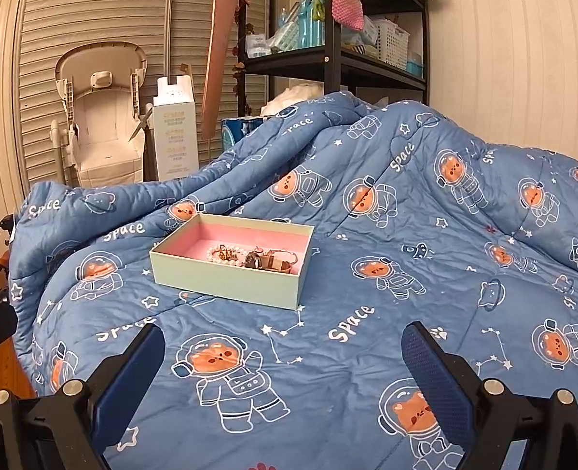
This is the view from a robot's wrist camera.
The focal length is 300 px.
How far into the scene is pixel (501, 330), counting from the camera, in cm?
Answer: I'd say 28.8 centimetres.
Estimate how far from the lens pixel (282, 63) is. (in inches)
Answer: Estimated at 36.2 inches.
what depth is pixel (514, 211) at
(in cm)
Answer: About 45.6 centimetres from the camera.
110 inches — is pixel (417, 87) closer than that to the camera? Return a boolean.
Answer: True
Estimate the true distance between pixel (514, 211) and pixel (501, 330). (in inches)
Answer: 11.5 inches
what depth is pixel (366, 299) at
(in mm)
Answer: 364 millimetres.
